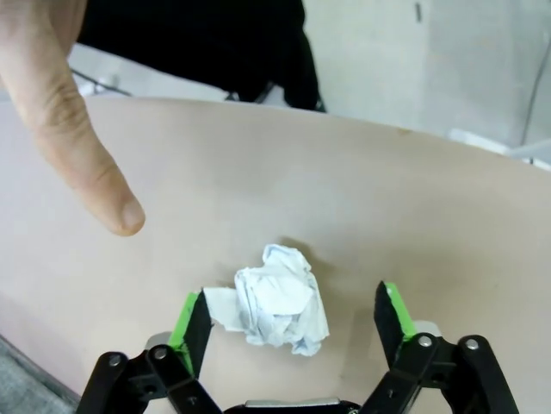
Camera-to-crumpled white paper ball seen at column 281, row 299 range?
Answer:
The camera is 13.2 cm from the crumpled white paper ball seen at column 281, row 299.
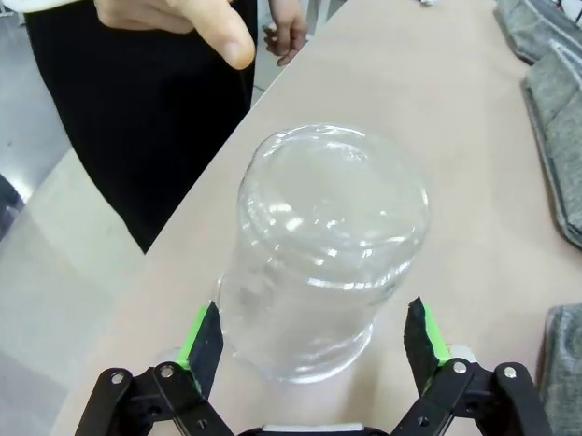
Camera-to-point at column 22, row 119 range?
Answer:
The camera is 138.0 cm from the point at column 22, row 119.
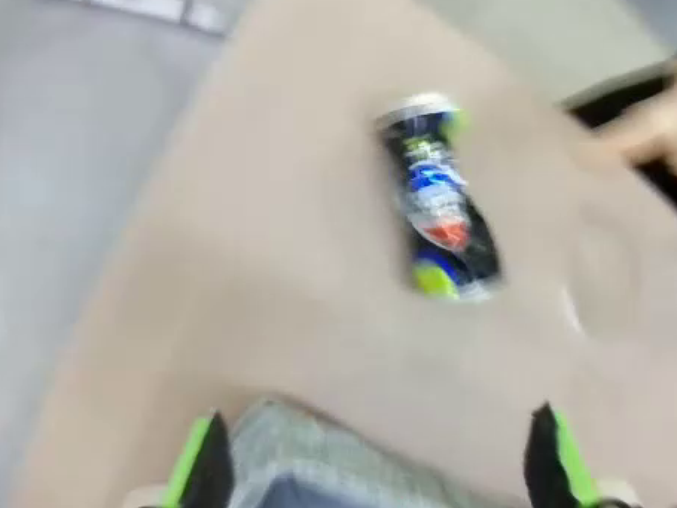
Camera-to-table seen at column 281, row 322 range?
Answer:
The camera is 31.4 cm from the table seen at column 281, row 322.
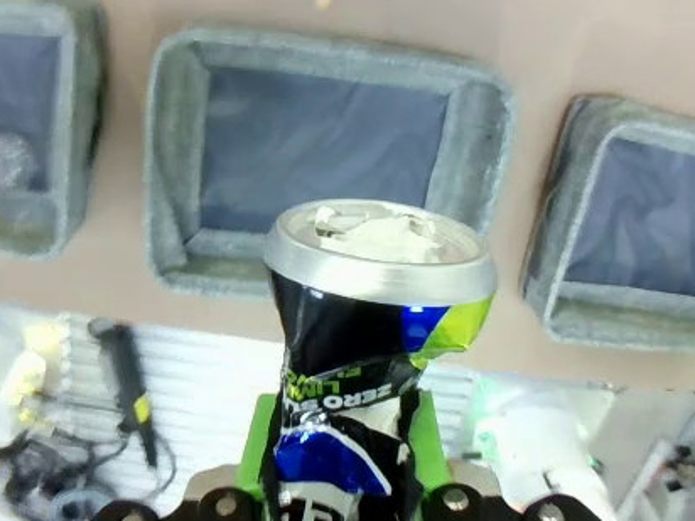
Camera-to-point at column 646, row 418 range?
Answer:
The camera is 191.6 cm from the point at column 646, row 418.
